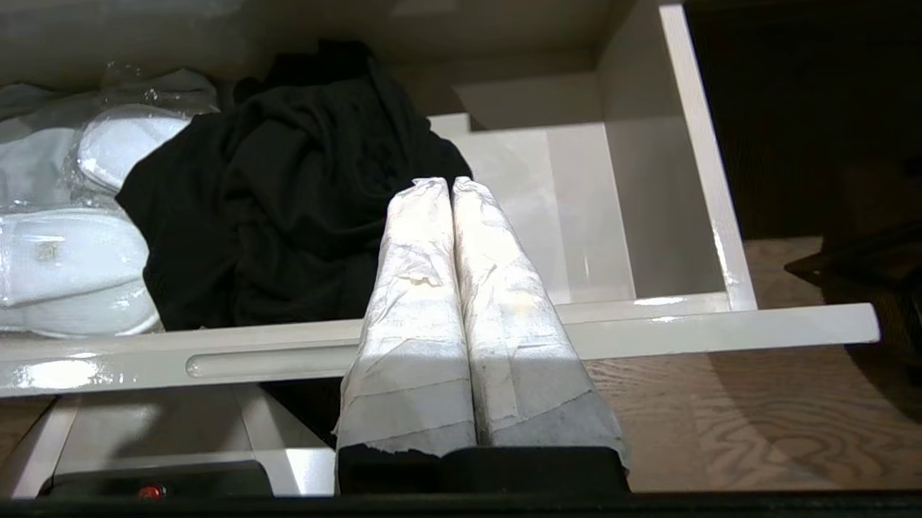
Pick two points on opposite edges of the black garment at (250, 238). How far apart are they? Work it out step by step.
Actual span ≈ 25.1 cm
Endpoints: (159, 312), (413, 109)
Span in pixels = √((413 − 159)² + (312 − 109)²) = 325 px
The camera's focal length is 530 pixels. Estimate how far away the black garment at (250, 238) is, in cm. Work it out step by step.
Depth = focal length × actual span / span in pixels = 530 × 25.1 / 325 = 40.9 cm
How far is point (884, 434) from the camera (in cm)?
78.8
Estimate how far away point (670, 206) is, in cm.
38.0
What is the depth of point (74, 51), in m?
0.463
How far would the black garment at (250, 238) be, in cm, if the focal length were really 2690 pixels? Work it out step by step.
Depth = focal length × actual span / span in pixels = 2690 × 25.1 / 325 = 207.8 cm
